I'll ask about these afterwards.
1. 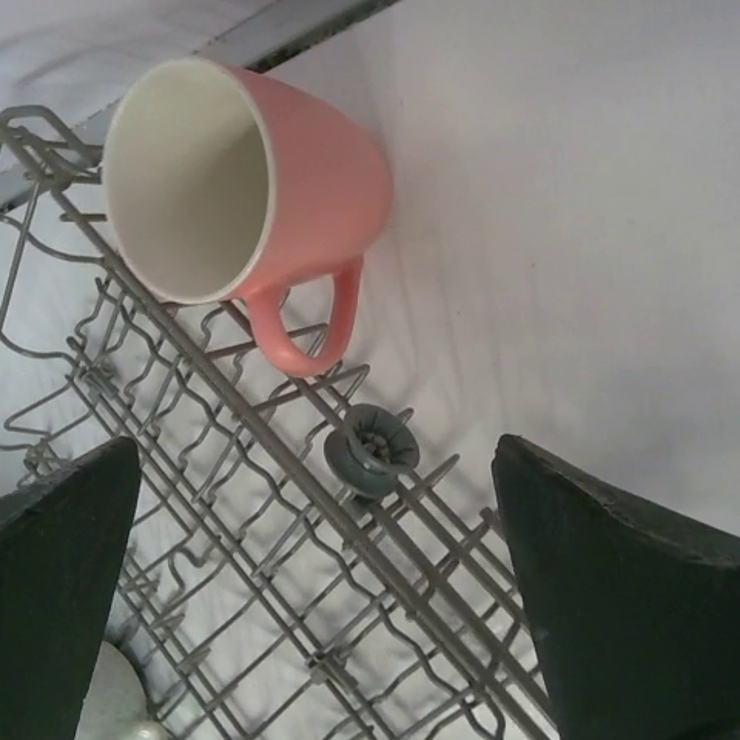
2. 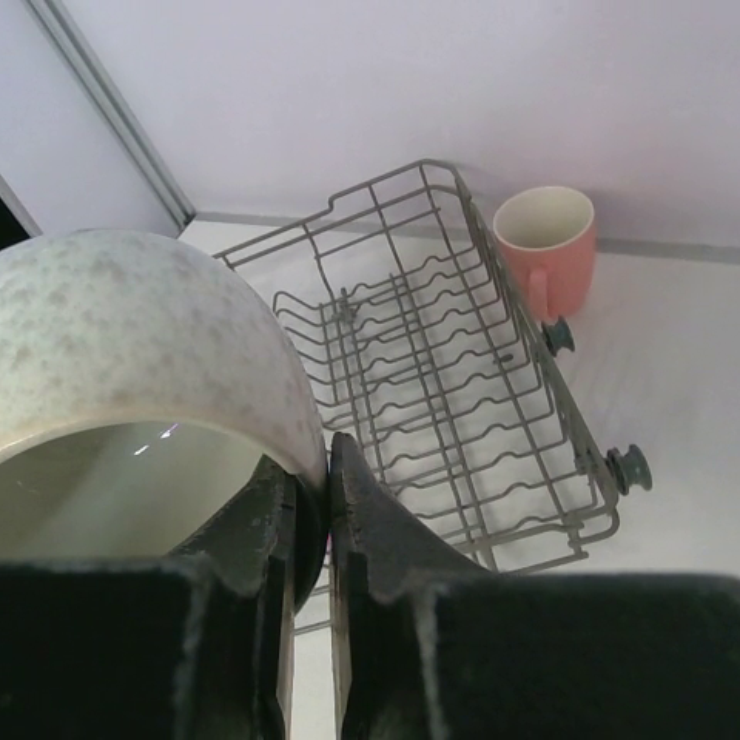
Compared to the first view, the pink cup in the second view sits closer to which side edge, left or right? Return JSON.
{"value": "right"}
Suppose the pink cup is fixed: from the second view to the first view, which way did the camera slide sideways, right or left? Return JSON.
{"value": "right"}
